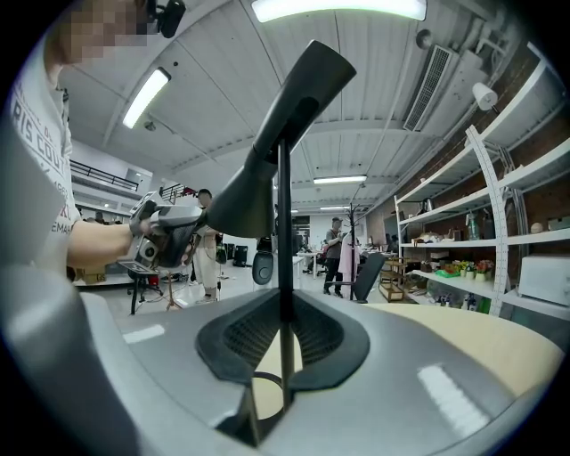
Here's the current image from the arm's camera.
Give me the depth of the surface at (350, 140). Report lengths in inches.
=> approximately 82.1 in
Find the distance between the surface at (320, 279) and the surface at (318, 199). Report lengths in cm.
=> approximately 270.2 cm
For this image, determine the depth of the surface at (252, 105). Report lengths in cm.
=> approximately 147.1 cm
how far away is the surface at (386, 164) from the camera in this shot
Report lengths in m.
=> approximately 2.626 m
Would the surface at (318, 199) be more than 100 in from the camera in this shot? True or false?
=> true
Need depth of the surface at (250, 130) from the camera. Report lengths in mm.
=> approximately 1956 mm
